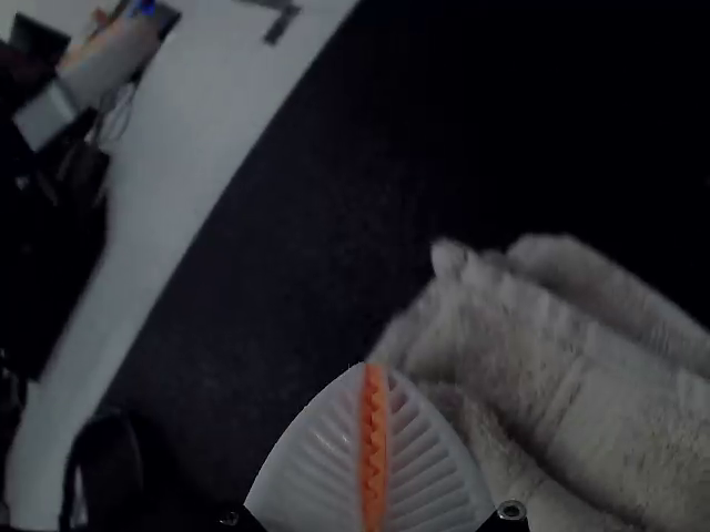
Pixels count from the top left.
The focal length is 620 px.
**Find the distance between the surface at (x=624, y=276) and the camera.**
I'd estimate 18.7 cm.

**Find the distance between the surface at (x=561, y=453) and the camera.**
I'd estimate 16.3 cm.

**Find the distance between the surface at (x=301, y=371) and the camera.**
I'd estimate 30.4 cm.

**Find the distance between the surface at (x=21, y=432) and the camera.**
I'd estimate 73.1 cm.

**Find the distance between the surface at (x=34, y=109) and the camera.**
I'd estimate 15.8 cm.

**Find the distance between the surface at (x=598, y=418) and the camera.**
I'd estimate 15.7 cm.

